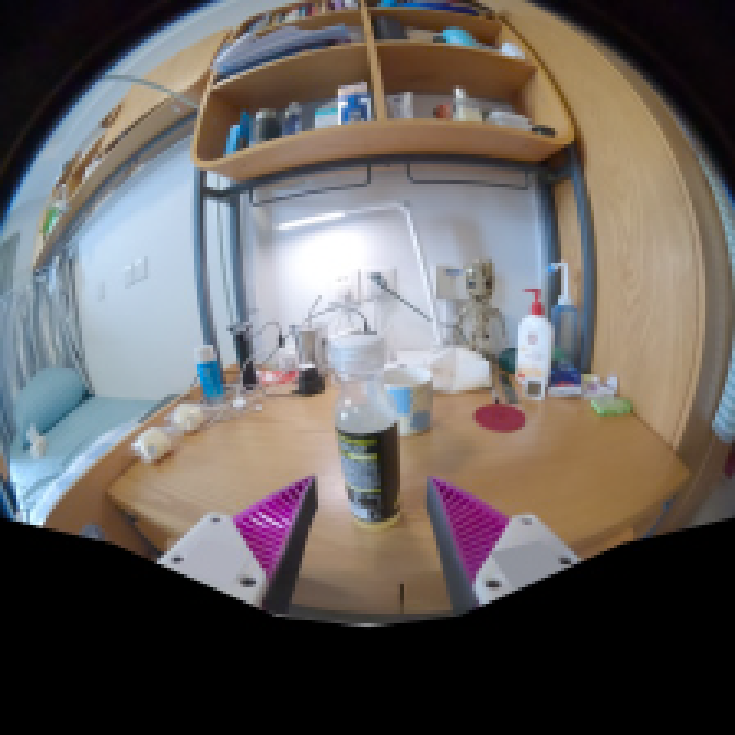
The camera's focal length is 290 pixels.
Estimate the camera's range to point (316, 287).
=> 75.9 cm
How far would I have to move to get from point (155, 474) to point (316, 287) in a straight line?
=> 60.8 cm
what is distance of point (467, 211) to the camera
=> 65.3 cm
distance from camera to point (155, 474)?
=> 33.7 cm
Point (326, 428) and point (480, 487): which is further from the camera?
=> point (326, 428)
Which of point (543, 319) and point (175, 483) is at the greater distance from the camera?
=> point (543, 319)
